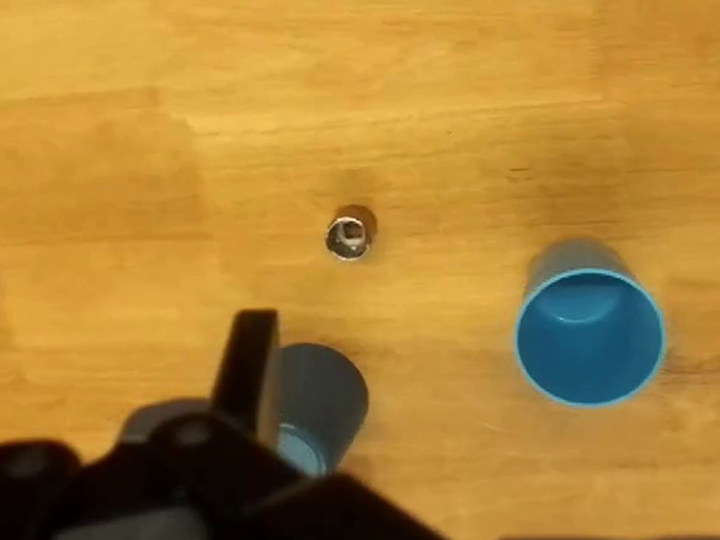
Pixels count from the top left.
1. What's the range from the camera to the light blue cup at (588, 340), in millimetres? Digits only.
513
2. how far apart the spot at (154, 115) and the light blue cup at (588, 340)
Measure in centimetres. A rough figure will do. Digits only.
29
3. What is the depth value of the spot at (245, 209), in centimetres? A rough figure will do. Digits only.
56
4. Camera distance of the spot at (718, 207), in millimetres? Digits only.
512
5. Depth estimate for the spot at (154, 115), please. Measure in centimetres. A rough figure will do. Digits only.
55
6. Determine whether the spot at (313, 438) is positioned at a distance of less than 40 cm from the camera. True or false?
false
